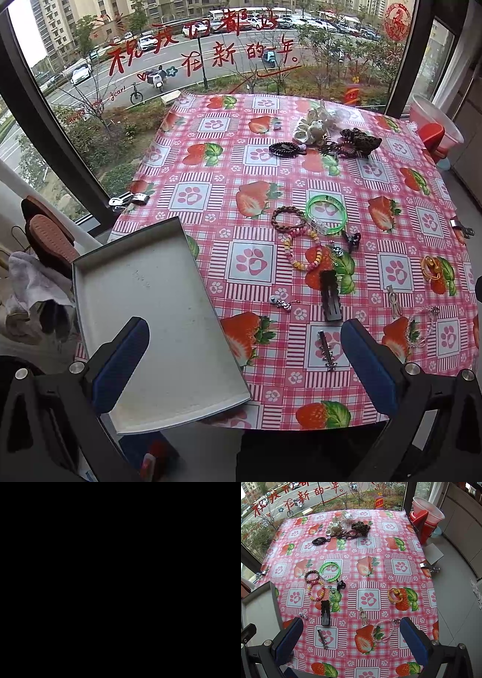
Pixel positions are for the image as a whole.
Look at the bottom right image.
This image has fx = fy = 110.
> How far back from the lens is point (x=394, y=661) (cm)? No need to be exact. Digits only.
27
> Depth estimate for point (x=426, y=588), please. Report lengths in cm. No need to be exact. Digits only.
38
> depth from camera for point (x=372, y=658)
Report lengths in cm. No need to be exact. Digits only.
27
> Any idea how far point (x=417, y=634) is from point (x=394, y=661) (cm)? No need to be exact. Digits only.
28
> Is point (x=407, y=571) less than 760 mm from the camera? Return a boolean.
true
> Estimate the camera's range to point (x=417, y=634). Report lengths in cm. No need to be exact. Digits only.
8
